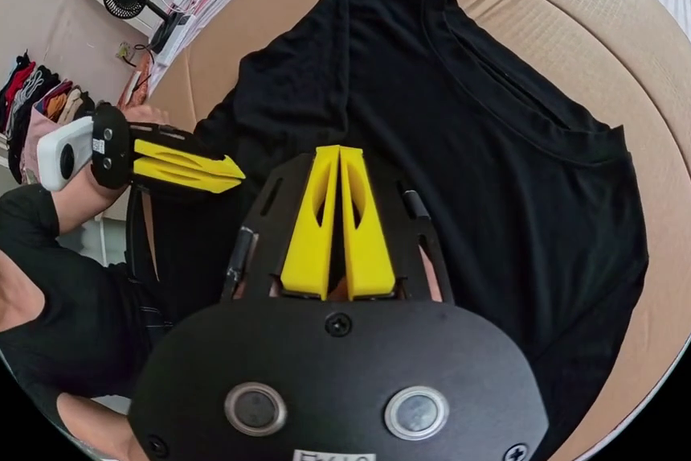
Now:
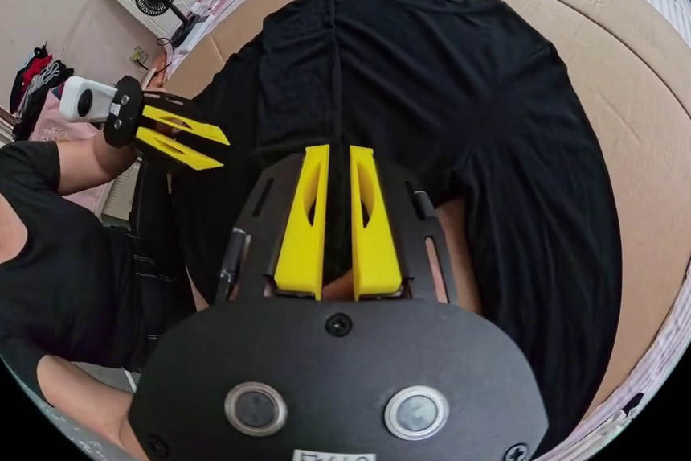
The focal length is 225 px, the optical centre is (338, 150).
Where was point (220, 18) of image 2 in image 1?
[202, 23]
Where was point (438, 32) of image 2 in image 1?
[529, 211]
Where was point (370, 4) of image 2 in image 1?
[417, 83]
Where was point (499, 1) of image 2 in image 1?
[625, 152]
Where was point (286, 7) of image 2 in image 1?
[273, 46]
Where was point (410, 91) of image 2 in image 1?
hidden
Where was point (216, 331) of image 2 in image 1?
on the gripper
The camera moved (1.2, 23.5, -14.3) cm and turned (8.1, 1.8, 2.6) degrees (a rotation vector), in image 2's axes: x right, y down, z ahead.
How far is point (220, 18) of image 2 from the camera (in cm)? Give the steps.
Match in image 1: (202, 23)
Lens distortion: too large to triangulate
Depth by eye ≈ 73.5 cm
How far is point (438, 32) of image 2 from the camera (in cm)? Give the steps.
Match in image 1: (529, 211)
Lens distortion: too large to triangulate
Depth by eye ≈ 28.4 cm
